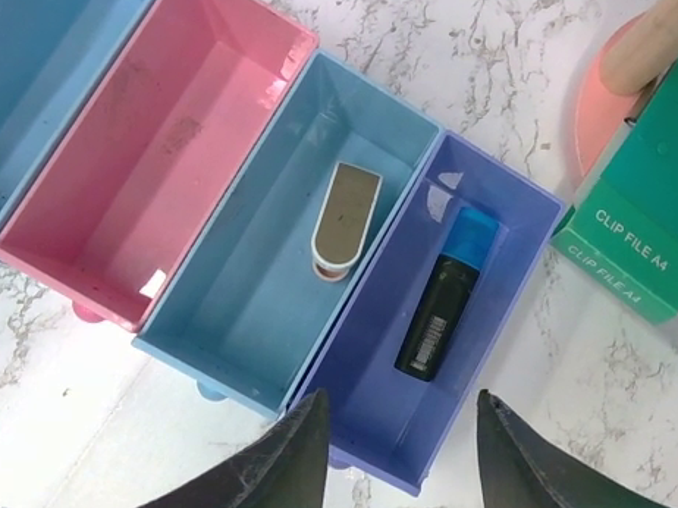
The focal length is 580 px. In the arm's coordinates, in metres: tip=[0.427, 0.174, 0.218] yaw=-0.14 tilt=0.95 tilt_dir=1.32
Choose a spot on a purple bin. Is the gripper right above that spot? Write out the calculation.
Purple bin: pixel (382, 416)
Where the gripper would land: (352, 388)
Gap right in the picture ≈ 0.018 m
Gap up in the picture ≈ -0.017 m
Picture right, in the arm's axes = (cos(yaw), sin(yaw)) = (cos(-0.14), sin(-0.14)) = (0.990, -0.140)
Picture up, in the arm's axes = (-sin(yaw), cos(yaw)) = (0.140, 0.990)
Move = gap right × picture right + gap up × picture up = 0.018 × (0.990, -0.140) + (-0.017) × (0.140, 0.990) = (0.015, -0.019) m
Goal = tip + move = (0.427, 0.174) + (0.015, -0.019) = (0.442, 0.155) m
Length of the move = √(0.015² + (-0.019)²) = 0.024 m
Lined up (within 0.02 m)? 0.024 ≥ 0.02, so no
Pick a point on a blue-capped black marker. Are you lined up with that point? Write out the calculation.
Blue-capped black marker: pixel (445, 295)
Where the gripper would land: (352, 388)
Gap right in the picture ≈ 0.053 m
Gap up in the picture ≈ 0.055 m
Picture right, in the arm's axes = (cos(yaw), sin(yaw)) = (cos(-0.14), sin(-0.14)) = (0.990, -0.140)
Picture up, in the arm's axes = (-sin(yaw), cos(yaw)) = (0.140, 0.990)
Move = gap right × picture right + gap up × picture up = 0.053 × (0.990, -0.140) + 0.055 × (0.140, 0.990) = (0.060, 0.047) m
Goal = tip + move = (0.427, 0.174) + (0.060, 0.047) = (0.487, 0.221) m
Length of the move = √(0.060² + 0.047²) = 0.076 m
Lined up (within 0.02 m)? 0.076 ≥ 0.02, so no
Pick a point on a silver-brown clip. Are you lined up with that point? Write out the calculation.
Silver-brown clip: pixel (345, 218)
Where the gripper would land: (352, 388)
Gap right in the picture ≈ -0.007 m
Gap up in the picture ≈ 0.093 m
Picture right, in the arm's axes = (cos(yaw), sin(yaw)) = (cos(-0.14), sin(-0.14)) = (0.990, -0.140)
Picture up, in the arm's axes = (-sin(yaw), cos(yaw)) = (0.140, 0.990)
Move = gap right × picture right + gap up × picture up = -0.007 × (0.990, -0.140) + 0.093 × (0.140, 0.990) = (0.006, 0.093) m
Goal = tip + move = (0.427, 0.174) + (0.006, 0.093) = (0.433, 0.267) m
Length of the move = √(0.006² + 0.093²) = 0.093 m
Lined up (within 0.02 m)? 0.093 ≥ 0.02, so no
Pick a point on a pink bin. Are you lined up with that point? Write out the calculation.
Pink bin: pixel (150, 153)
Where the gripper would land: (352, 388)
Gap right in the picture ≈ -0.118 m
Gap up in the picture ≈ 0.137 m
Picture right, in the arm's axes = (cos(yaw), sin(yaw)) = (cos(-0.14), sin(-0.14)) = (0.990, -0.140)
Picture up, in the arm's axes = (-sin(yaw), cos(yaw)) = (0.140, 0.990)
Move = gap right × picture right + gap up × picture up = -0.118 × (0.990, -0.140) + 0.137 × (0.140, 0.990) = (-0.098, 0.152) m
Goal = tip + move = (0.427, 0.174) + (-0.098, 0.152) = (0.329, 0.326) m
Length of the move = √((-0.098)² + 0.152²) = 0.181 m
Lined up (within 0.02 m)? 0.181 ≥ 0.02, so no
